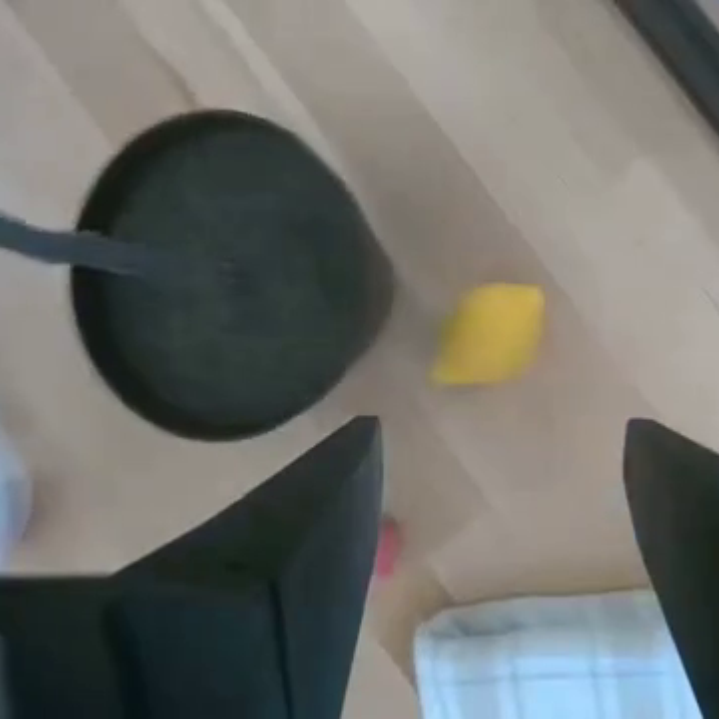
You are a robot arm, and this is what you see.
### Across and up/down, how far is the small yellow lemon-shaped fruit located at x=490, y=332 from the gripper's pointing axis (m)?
right by 0.012 m; down by 0.036 m

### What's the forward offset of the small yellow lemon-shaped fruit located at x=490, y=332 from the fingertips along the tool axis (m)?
0.186 m

